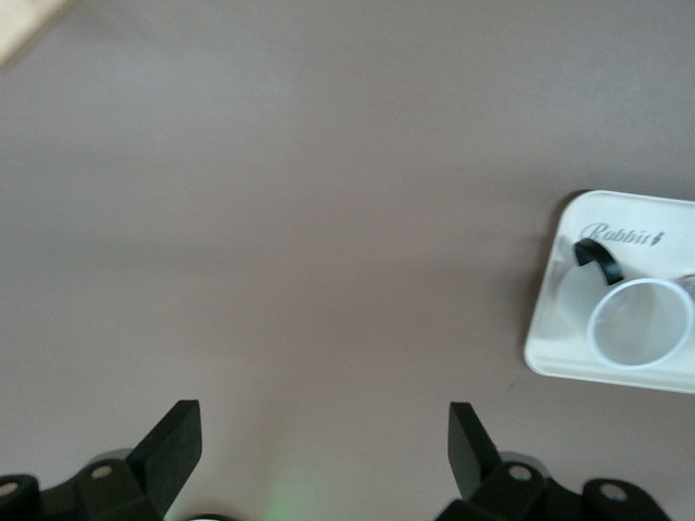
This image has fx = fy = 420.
Suppose the image were accidentally flipped left-to-right. On which side of centre would the cup at (x=635, y=322) then be, right or left?
left

Would the cup at (x=635, y=322) survive a crop that discards everything to the right of the gripper?
no

